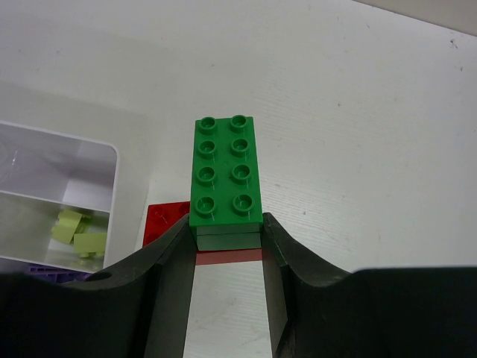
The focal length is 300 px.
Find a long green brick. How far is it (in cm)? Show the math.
Pixel: (226, 201)
Endpoints: (191, 182), (257, 176)
Apparent size = √((257 − 191)² + (182 − 176)²) = 66 px
True size ≈ 3.1 cm
Depth = focal length × true size ÷ apparent size = 300 × 3.1 ÷ 66 = 14.1 cm
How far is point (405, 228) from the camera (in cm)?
36.7
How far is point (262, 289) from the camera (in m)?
0.335
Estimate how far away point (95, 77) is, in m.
0.363
